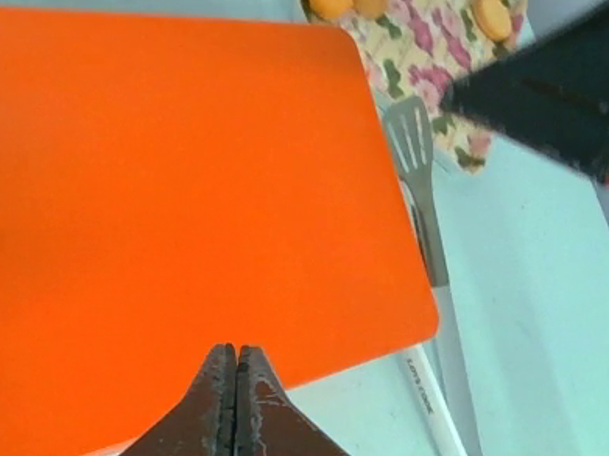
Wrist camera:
Distance of the lid at <50, 203> from the lens? Use centimetres. Digits only. Answer: 28.1
Would you say pixel <215, 189> is behind pixel <318, 126>, depth-wise, from the camera's view? Answer: no
How far back from the lens is pixel <324, 257>? Use centimetres. Digits only. Answer: 36.4
Give an estimate of the distance between pixel <385, 2> and the lid at <50, 203>. Use centimetres. Digits only. Answer: 39.4
depth check: pixel <393, 374> beyond pixel <480, 256>? Answer: no
